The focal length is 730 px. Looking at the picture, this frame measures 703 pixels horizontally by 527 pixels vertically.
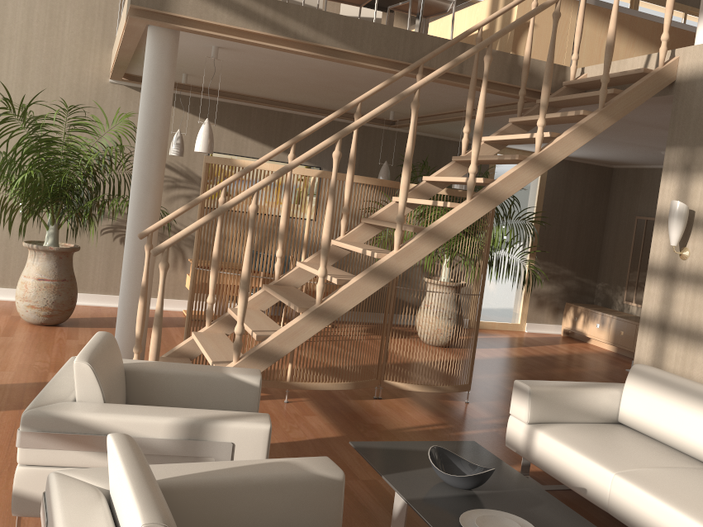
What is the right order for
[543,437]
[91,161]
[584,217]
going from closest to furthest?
1. [543,437]
2. [91,161]
3. [584,217]

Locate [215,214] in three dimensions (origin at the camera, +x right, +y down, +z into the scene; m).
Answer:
(-0.70, -0.25, 3.76)

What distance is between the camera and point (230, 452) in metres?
2.79

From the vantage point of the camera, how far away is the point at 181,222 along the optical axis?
8165mm

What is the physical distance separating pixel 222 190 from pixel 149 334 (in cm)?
263

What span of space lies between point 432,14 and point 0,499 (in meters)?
4.92

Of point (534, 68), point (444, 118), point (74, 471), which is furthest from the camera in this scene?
point (444, 118)

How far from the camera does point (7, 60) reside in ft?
24.2

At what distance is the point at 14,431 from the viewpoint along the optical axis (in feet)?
13.2

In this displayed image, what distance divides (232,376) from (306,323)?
2.05 ft

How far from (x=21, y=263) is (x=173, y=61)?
3907mm

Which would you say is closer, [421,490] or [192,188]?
[421,490]

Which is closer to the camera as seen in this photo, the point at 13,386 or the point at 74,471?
the point at 74,471

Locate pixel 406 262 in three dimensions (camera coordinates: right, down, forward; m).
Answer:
(0.31, -0.01, 4.15)

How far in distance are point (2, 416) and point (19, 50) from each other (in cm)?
459

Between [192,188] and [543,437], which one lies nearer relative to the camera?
[543,437]

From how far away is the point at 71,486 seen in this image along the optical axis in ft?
6.77

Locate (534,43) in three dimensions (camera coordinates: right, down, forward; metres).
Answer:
(1.67, -2.01, 6.61)

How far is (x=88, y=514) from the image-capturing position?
1911mm

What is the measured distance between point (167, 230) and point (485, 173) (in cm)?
351

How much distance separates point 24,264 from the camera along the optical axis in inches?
302

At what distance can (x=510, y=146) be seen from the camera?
9.26 meters

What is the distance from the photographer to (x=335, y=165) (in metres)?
3.95
